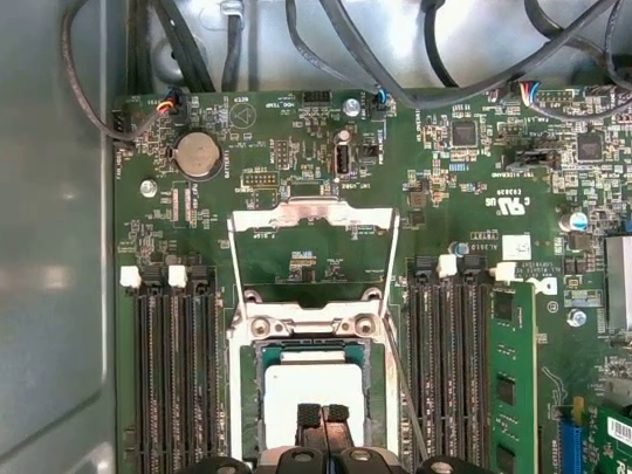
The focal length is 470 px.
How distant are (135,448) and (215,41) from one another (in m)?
0.199

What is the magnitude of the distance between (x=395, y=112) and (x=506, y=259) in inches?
3.32

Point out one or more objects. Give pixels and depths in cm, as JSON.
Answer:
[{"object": "coin battery", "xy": [197, 153], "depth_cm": 20.7}]

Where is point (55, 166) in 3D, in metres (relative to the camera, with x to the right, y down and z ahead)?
(-0.096, -0.026, 0.166)

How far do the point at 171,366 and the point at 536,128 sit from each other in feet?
0.657

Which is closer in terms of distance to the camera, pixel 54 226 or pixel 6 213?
pixel 6 213

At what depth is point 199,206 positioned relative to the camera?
0.212 m

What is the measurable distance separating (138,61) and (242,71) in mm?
52

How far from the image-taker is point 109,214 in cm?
20.8

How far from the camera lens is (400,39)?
0.230m

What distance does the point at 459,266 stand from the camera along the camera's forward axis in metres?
0.205

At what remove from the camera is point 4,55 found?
5.42 inches

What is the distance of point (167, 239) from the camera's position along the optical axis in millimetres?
211

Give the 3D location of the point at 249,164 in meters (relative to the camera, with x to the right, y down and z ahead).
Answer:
(-0.031, -0.033, 0.214)

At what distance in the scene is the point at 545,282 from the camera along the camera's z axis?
21.5 cm

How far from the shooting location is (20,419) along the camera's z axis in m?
0.140

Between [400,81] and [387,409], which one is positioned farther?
[400,81]
